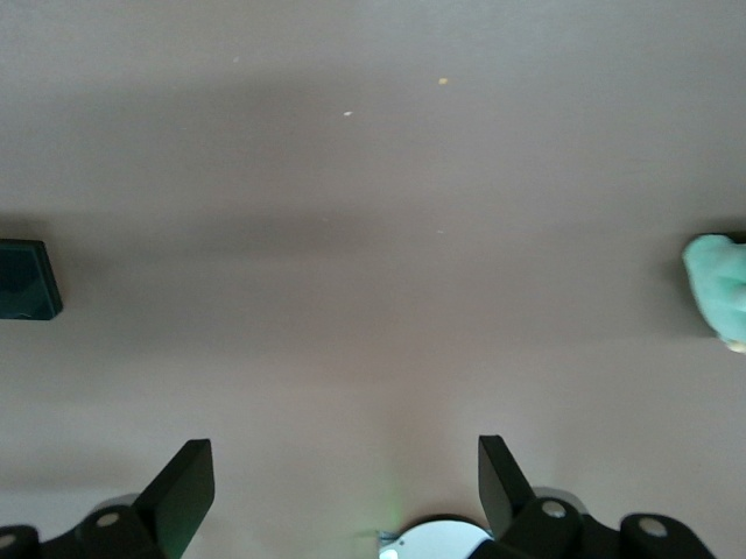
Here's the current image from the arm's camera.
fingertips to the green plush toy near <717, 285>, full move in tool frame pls right: 12.5in, then up: 1.1in, then forward: 9.3in
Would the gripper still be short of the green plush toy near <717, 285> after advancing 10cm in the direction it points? yes
